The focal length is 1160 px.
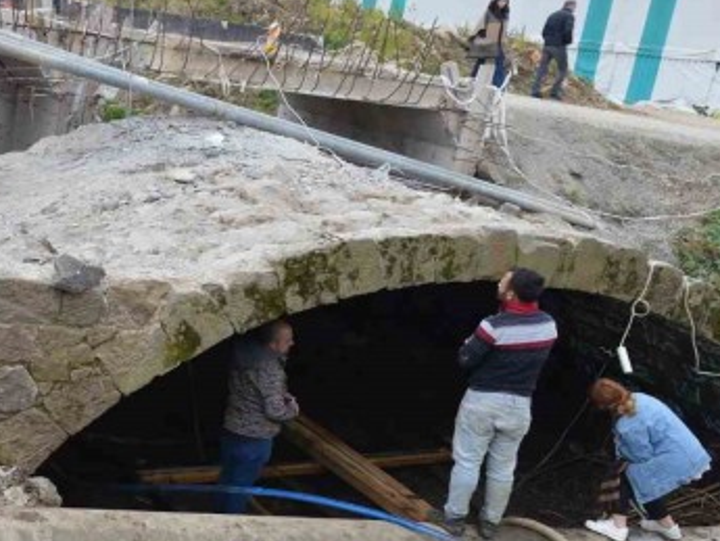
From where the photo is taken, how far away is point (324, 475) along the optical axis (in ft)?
29.4

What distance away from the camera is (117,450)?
868 cm

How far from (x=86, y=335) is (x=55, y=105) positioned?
32.1 feet

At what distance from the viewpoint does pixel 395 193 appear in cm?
857

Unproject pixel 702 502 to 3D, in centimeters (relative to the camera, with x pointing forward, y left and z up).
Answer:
(884, -254, -174)

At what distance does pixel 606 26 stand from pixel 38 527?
3063 cm

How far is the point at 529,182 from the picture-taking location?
14781 millimetres

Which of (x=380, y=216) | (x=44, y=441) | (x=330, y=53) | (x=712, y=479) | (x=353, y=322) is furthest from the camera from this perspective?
(x=330, y=53)

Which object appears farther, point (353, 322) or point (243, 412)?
point (353, 322)

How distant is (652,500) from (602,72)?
27778 mm

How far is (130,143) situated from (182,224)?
9.84 feet

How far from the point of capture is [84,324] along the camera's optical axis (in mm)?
6084

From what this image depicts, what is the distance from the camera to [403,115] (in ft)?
48.5

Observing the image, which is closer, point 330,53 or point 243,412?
point 243,412

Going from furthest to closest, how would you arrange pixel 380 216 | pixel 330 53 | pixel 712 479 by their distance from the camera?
pixel 330 53 > pixel 712 479 > pixel 380 216

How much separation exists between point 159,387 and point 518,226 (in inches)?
150

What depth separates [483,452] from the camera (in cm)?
693

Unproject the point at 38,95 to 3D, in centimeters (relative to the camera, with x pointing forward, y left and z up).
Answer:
(1554, 437, 239)

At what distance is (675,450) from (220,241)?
122 inches

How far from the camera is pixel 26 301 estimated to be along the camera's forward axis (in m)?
5.91

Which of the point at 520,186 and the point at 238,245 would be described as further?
the point at 520,186

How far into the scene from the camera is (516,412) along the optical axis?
6789 millimetres

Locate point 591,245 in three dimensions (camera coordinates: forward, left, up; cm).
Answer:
(776, -150, 16)
